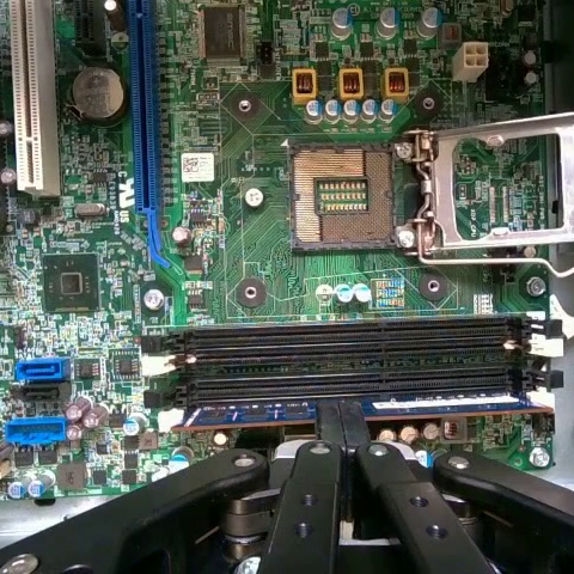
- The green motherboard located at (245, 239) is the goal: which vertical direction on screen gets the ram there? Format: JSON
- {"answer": "up"}
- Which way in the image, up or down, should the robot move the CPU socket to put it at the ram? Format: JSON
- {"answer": "down"}
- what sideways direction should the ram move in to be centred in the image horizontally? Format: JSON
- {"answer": "left"}
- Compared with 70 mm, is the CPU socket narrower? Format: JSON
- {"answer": true}
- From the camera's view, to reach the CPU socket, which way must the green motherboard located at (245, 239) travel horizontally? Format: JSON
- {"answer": "right"}
